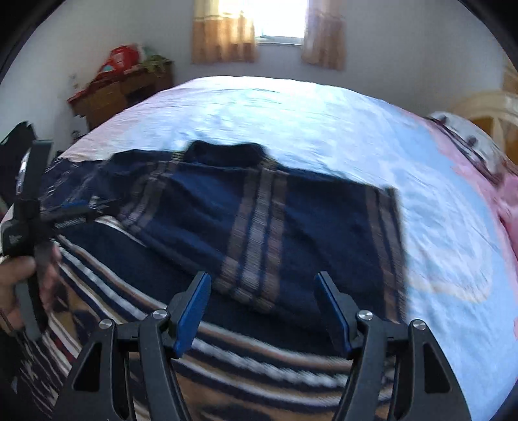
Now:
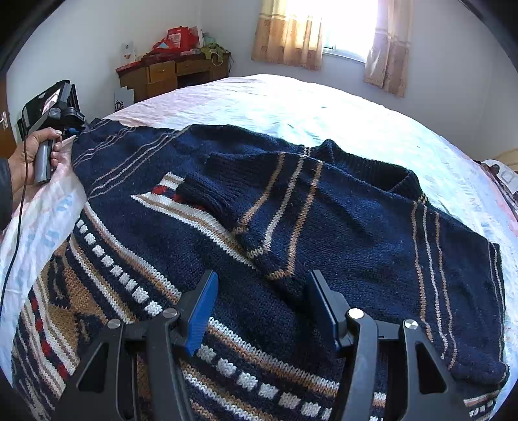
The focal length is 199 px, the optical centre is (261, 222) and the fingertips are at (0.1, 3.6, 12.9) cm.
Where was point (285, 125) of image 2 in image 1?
[177, 134]
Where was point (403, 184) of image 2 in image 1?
[245, 156]
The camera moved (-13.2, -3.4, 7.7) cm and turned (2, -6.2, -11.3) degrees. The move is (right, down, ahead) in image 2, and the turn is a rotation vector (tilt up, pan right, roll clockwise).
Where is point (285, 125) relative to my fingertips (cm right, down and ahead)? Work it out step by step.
Same point in image 1: (177, 134)
Lens distortion: too large to triangulate
Depth ≈ 29.8 cm
Right of the camera ≈ 3.9 cm
Down from the camera ≈ -16.1 cm
From the fingertips = (right, down, depth) - fingertips = (3.9, -16.1, 29.8) - (0.1, 3.6, 12.9) = (3.8, -19.7, 16.9) cm
Between the fingers? no
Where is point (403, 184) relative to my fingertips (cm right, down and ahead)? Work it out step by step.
Same point in image 1: (245, 156)
Lens distortion: too large to triangulate
Depth ≈ 17.2 cm
Right of the camera ≈ 15.4 cm
Down from the camera ≈ -4.1 cm
From the fingertips = (right, down, depth) - fingertips = (15.4, -4.1, 17.2) - (0.1, 3.6, 12.9) = (15.3, -7.7, 4.3) cm
Between the fingers? no
